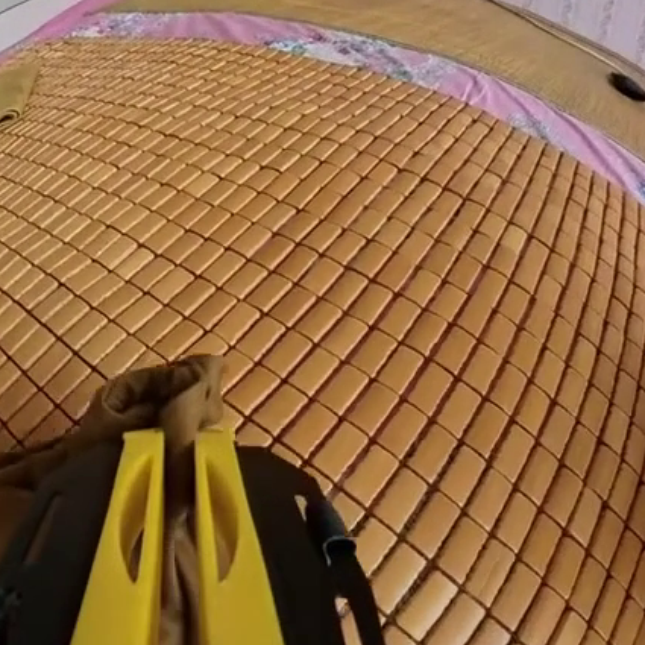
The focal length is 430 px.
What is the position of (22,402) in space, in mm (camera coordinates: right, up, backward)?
(-196, -47, -228)

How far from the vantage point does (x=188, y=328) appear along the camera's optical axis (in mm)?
279

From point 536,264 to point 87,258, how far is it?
1.223 feet

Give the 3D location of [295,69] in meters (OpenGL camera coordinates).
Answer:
(-0.013, 0.361, -0.574)

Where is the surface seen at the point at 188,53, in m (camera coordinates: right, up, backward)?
(-0.173, 0.442, -0.612)

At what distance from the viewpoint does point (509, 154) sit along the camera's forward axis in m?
0.47

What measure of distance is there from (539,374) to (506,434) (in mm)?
59

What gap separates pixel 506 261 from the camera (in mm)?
354

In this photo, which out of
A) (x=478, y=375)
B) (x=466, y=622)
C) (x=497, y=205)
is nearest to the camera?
(x=466, y=622)

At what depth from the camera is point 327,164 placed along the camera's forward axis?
0.41 meters

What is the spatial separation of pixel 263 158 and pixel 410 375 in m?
0.26

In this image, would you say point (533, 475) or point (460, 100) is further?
point (460, 100)

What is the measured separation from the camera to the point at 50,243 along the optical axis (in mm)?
323

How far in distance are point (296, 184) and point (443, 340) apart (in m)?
0.19

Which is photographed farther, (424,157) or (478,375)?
(424,157)

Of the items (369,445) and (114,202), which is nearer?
(369,445)

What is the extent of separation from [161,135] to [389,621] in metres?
0.49

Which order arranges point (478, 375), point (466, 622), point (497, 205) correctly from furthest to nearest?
point (497, 205) → point (478, 375) → point (466, 622)

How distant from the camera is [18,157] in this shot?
42.5cm

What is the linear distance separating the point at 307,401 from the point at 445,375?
0.09m

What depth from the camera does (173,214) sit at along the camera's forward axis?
0.35 m

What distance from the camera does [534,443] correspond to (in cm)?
26.0

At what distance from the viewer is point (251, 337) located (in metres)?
0.28
